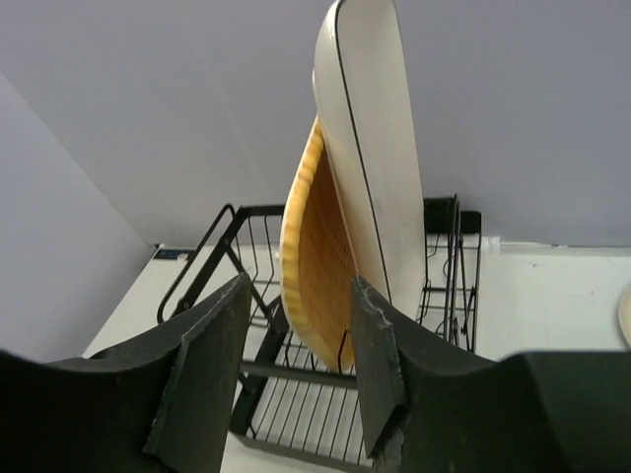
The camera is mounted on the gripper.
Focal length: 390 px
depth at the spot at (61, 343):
75.6 cm
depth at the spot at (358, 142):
20.0 cm
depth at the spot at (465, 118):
51.9 cm
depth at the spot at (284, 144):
63.6 cm
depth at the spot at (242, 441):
48.2 cm
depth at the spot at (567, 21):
40.7 cm
